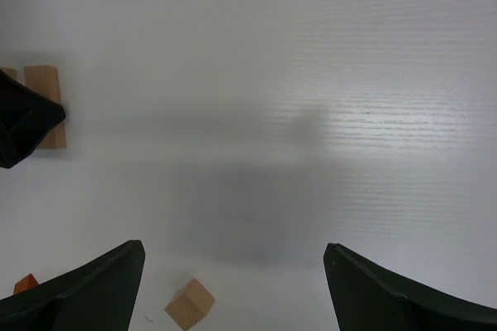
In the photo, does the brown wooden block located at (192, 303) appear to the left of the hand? Yes
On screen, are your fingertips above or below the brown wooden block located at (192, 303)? In the image, the fingertips are above the brown wooden block located at (192, 303).
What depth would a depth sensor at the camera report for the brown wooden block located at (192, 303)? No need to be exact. Looking through the camera, the brown wooden block located at (192, 303) is about 29 cm away.
